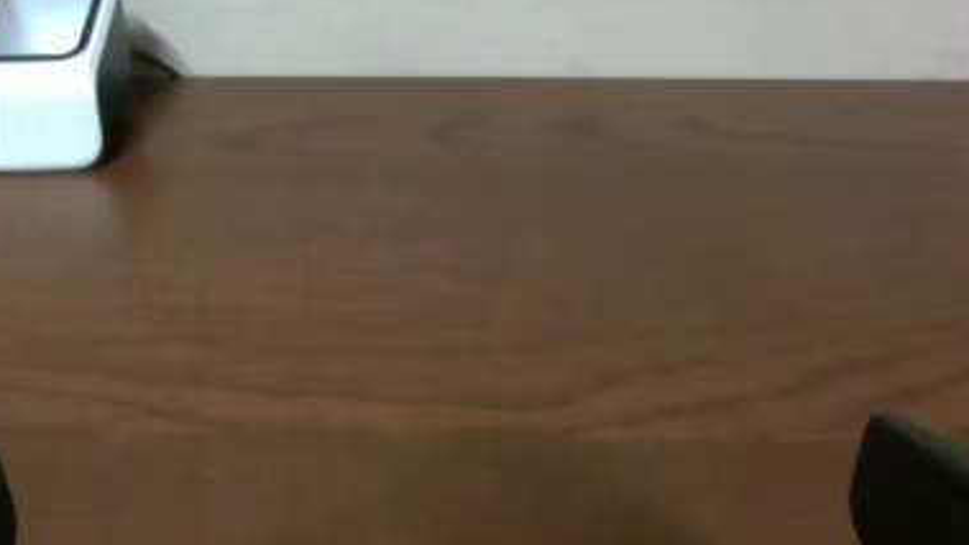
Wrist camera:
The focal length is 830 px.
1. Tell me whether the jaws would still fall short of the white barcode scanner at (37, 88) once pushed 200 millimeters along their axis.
yes
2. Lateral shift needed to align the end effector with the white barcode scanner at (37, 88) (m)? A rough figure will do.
0.21 meters to the left
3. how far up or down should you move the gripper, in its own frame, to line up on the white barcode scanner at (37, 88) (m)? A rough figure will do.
0.06 meters down
